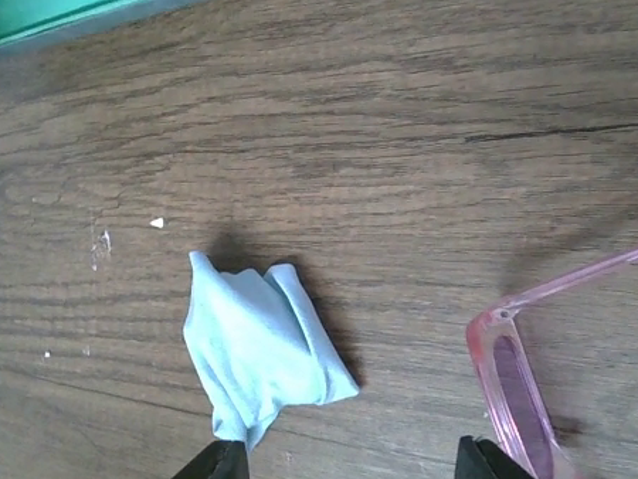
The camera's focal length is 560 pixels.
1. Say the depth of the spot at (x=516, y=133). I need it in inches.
It's about 7.5 inches away.
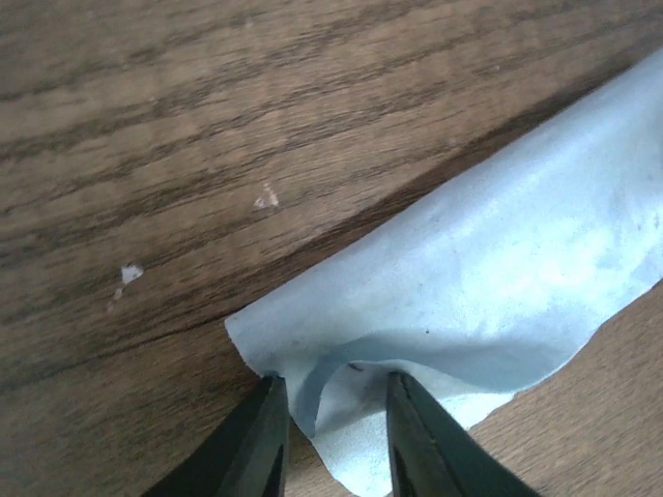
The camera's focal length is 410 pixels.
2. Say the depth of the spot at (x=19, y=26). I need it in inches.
It's about 3.0 inches away.
